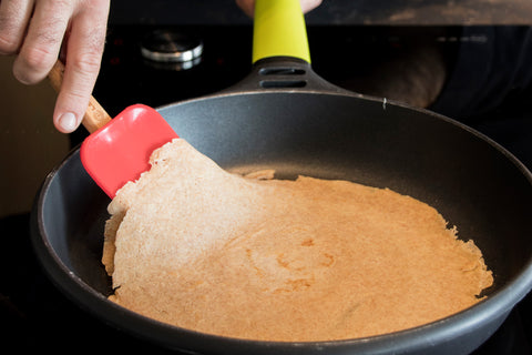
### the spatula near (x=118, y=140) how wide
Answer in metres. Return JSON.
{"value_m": 0.05}

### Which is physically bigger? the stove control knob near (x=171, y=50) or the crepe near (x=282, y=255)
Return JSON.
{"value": "crepe"}

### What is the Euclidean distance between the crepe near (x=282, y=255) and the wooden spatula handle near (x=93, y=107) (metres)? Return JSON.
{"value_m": 0.14}

